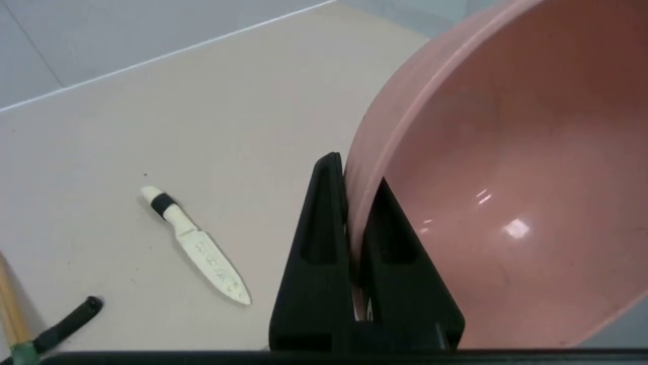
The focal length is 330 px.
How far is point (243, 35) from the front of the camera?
70.8cm

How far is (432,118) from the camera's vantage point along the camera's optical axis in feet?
0.460

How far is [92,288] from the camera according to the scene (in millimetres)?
331

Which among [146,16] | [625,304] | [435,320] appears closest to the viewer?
[435,320]

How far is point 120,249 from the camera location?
14.35 inches

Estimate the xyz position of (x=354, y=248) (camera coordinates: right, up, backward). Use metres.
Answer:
(0.009, -0.016, -0.086)

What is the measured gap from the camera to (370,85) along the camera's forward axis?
1.921 ft

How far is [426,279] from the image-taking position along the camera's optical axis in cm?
7.1

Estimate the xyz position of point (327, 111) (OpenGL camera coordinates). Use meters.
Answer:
(0.011, 0.122, -0.536)

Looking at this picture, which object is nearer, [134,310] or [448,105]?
[448,105]

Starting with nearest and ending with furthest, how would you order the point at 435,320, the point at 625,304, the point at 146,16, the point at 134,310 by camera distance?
the point at 435,320, the point at 625,304, the point at 134,310, the point at 146,16

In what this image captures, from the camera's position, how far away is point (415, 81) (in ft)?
0.272

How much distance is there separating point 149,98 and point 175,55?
0.437ft

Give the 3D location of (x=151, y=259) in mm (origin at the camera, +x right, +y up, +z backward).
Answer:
(-182, -78, -352)

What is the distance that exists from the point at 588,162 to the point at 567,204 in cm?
2.1

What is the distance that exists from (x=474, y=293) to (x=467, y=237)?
0.087 feet

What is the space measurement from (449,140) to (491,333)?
0.088 meters

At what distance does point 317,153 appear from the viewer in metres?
0.458

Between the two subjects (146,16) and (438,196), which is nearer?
(438,196)

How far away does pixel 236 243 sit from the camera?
35.7 cm

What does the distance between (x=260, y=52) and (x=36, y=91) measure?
403mm

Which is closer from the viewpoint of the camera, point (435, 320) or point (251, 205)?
point (435, 320)
